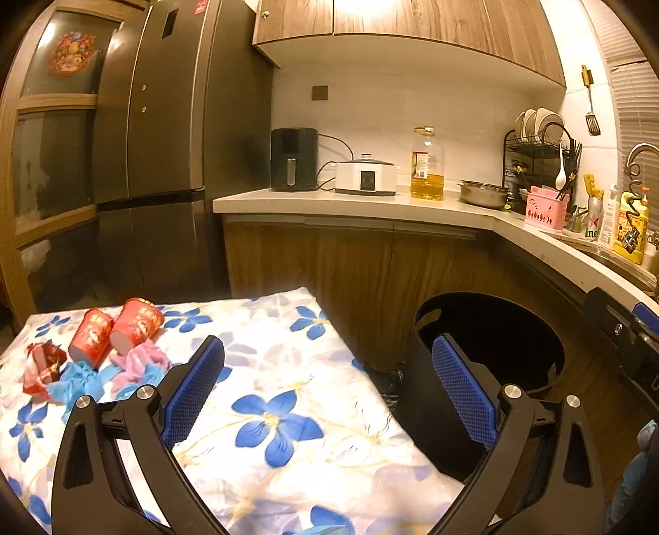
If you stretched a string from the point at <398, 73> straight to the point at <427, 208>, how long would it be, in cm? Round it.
89 cm

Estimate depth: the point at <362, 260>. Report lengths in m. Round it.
0.84 m

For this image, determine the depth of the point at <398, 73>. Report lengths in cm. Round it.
101 cm

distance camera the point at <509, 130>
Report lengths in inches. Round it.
39 in

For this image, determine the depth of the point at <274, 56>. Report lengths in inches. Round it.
36 in

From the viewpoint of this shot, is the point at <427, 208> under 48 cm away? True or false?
False

